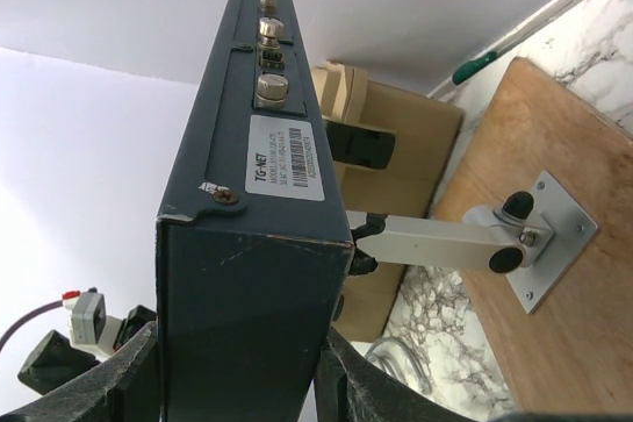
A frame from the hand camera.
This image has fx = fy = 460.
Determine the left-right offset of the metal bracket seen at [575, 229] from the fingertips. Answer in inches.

From here, 10.6 in right.

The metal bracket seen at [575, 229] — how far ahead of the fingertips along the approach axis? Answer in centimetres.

Approximately 18.8 cm.

